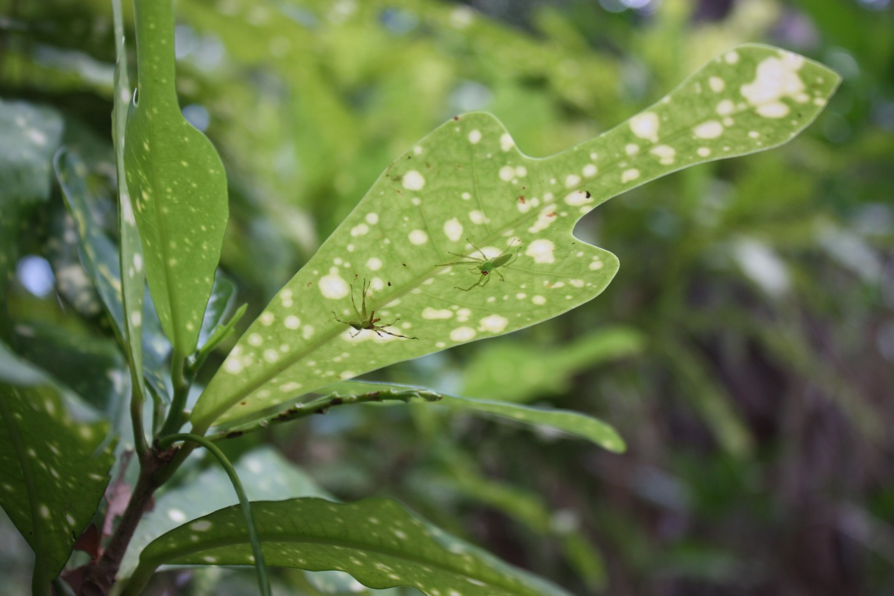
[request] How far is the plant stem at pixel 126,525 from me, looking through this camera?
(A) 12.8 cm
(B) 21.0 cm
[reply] B
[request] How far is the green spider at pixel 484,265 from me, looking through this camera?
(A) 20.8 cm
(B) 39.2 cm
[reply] A
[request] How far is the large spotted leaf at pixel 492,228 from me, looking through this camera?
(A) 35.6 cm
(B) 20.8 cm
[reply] B
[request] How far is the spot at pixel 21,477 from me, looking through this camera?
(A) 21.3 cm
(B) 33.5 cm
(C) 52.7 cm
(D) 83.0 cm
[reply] A
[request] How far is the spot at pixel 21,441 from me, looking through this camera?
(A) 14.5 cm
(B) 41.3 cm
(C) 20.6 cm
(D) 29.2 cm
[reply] C
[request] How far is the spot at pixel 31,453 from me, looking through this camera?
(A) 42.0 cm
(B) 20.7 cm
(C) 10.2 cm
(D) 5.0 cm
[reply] B
